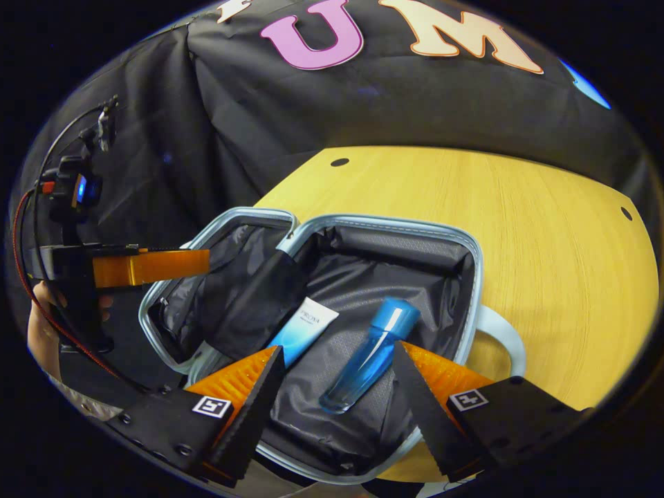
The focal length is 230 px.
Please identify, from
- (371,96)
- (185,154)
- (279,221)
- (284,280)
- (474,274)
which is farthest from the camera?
(185,154)

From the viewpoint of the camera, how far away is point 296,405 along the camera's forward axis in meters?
0.195

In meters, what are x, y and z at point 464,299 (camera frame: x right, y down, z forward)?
(0.133, 0.057, 0.190)

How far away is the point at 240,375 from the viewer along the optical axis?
0.097 metres

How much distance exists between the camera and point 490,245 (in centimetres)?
28.2

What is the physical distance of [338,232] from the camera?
0.311m

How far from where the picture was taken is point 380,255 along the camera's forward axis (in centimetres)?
29.5

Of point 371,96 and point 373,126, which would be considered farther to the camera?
point 373,126

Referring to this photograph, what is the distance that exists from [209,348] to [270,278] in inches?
5.30

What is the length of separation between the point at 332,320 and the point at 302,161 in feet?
2.248

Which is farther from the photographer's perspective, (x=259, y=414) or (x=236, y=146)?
(x=236, y=146)

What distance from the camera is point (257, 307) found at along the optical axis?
9.82 inches

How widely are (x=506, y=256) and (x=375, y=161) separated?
42.9cm

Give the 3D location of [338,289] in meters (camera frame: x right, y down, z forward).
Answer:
(0.009, 0.063, 0.300)

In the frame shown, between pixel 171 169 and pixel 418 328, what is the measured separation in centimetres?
89.6

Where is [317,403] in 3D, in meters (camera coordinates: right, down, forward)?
(-0.017, 0.197, 0.194)

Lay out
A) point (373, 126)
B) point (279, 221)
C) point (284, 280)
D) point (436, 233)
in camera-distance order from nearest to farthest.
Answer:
point (436, 233) < point (284, 280) < point (279, 221) < point (373, 126)

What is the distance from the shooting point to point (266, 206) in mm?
544

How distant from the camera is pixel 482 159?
0.445 metres

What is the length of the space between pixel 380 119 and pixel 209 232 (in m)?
0.550

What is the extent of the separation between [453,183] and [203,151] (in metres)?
0.820

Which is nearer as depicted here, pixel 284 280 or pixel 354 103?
pixel 284 280

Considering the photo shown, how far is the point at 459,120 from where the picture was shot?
1.385ft
